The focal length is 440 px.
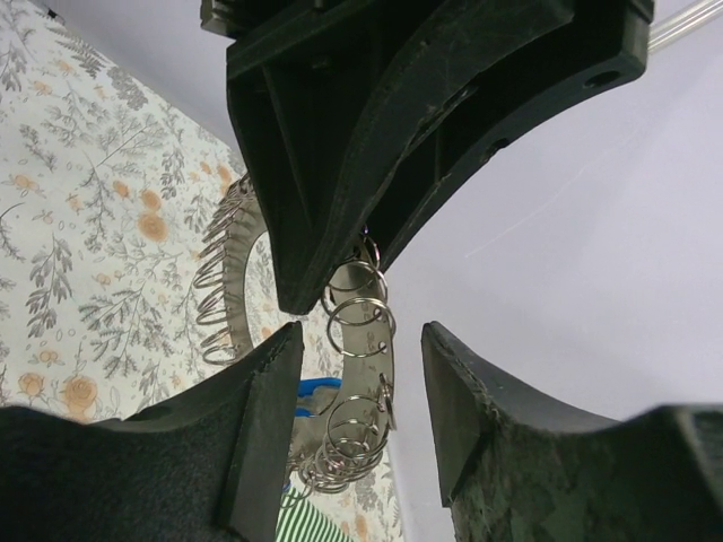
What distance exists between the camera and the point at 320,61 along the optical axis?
0.118 m

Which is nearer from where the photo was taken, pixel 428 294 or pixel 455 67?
pixel 455 67

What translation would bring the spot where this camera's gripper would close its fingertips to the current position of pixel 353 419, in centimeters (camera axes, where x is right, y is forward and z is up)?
(-0.4, 1.1, -3.3)

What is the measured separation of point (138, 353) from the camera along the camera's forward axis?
1.470 feet

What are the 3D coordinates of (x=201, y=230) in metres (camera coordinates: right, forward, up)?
(-0.225, 0.607, 0.062)

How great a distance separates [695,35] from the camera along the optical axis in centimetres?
76.0

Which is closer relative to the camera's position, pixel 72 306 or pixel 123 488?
pixel 123 488

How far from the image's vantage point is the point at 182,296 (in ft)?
1.735

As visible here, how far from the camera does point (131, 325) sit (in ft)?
1.494

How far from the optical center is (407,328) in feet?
2.872

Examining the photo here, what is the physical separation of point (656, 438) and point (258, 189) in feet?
0.432

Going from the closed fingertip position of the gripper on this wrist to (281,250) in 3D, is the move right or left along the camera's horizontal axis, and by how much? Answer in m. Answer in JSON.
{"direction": "left", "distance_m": 0.028}

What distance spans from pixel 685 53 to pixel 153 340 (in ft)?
3.110

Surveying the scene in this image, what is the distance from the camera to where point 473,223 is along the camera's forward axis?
2.865 feet

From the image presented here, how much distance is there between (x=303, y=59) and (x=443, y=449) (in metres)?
0.109

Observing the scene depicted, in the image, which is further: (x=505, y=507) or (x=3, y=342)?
(x=3, y=342)

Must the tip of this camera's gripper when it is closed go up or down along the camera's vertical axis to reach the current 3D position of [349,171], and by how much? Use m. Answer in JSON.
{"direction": "up", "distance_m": 0.045}

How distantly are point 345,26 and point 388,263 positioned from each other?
0.074m

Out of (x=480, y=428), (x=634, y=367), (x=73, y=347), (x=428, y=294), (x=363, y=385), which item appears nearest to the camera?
(x=480, y=428)

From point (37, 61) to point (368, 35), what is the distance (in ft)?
1.875

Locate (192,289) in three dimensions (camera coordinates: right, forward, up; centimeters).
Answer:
(-21.4, 54.7, -1.7)

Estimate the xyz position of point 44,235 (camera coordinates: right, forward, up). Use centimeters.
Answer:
(-30.6, 41.7, 3.9)

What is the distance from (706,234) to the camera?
64.9cm

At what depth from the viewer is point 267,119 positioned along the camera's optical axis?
141 mm

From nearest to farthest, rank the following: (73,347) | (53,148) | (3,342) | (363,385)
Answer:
(363,385)
(3,342)
(73,347)
(53,148)

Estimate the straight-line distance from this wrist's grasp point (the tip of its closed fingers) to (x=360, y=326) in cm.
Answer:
0.4
